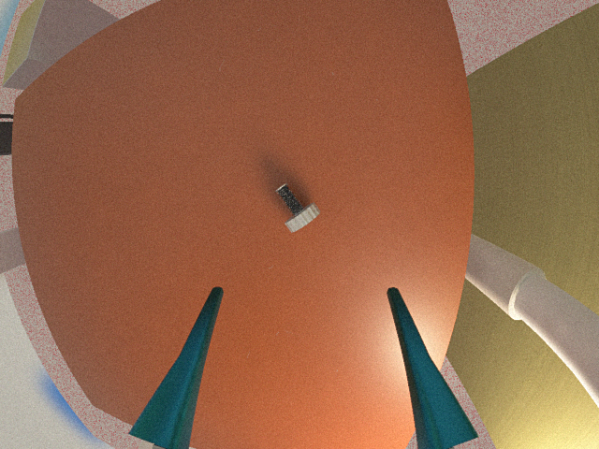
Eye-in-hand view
[request] The bolt at pixel (x=297, y=210): how far in front of the fingers, along the direction the hand points? [inches] Answer in JSON.
[reply] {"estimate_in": 4.7}
[request] What is the separation between the fingertips and the spot at pixel (x=151, y=135)? [inches] Answer in JSON.
[reply] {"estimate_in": 11.3}
[request] How should I move, left or right, to get my gripper in line with the spot at pixel (x=251, y=7)? Answer in JSON.
[reply] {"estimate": "left"}
[request] What's the distance between the gripper's fingertips and the spot at pixel (x=115, y=70)? [inches] Answer in JSON.
[reply] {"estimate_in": 16.4}
